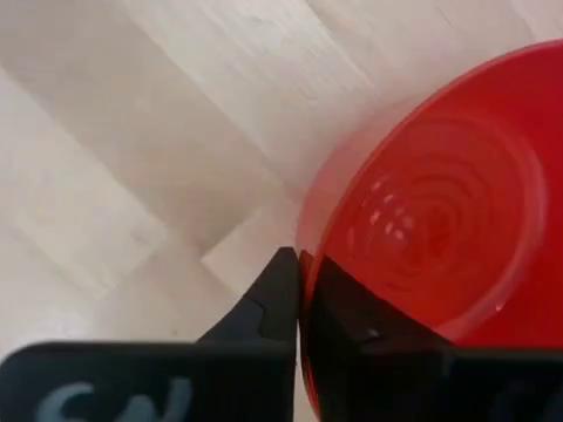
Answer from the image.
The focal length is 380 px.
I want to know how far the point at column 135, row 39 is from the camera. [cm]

12.7 centimeters

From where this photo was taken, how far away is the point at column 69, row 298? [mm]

153 millimeters

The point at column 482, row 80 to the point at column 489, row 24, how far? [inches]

0.9 inches

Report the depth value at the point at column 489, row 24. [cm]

12.5 centimeters

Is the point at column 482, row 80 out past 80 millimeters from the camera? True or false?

True

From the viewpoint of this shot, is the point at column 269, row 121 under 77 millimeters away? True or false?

False

